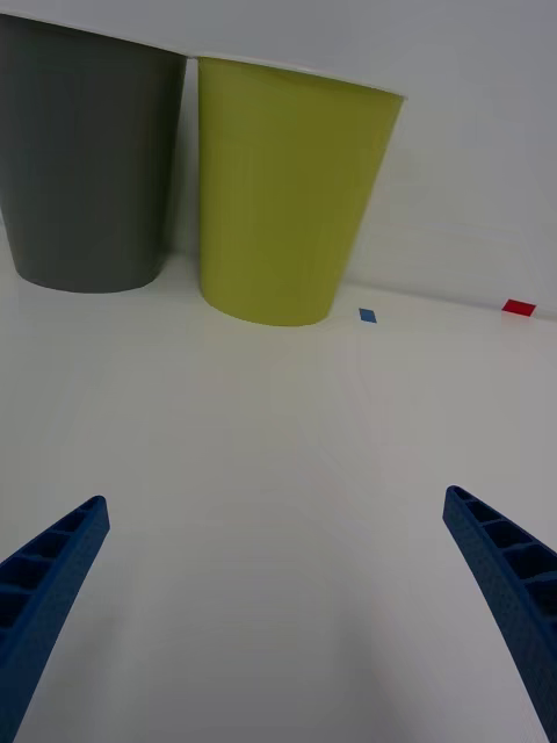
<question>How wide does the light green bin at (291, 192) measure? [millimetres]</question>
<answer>~168mm</answer>
